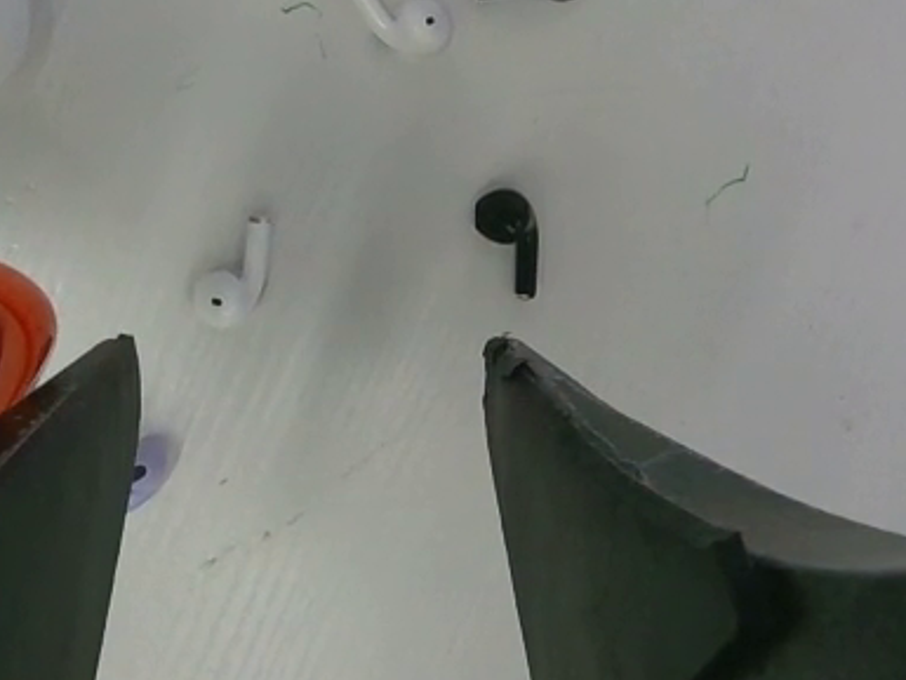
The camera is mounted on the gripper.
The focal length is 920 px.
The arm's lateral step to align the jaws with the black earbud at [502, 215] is 5.3 centimeters right.
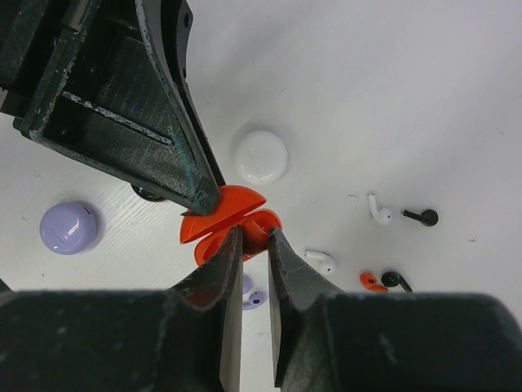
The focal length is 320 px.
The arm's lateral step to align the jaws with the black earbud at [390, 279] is 12.4 centimeters right.
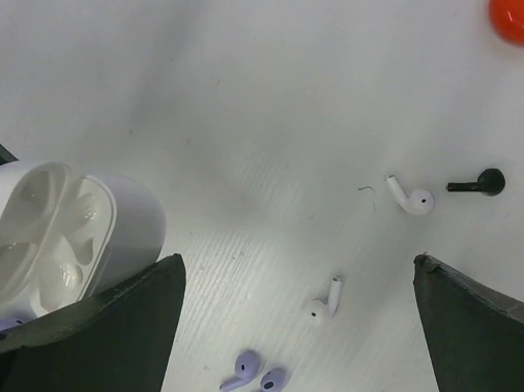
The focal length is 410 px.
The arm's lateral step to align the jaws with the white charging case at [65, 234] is 6.3 centimeters left.
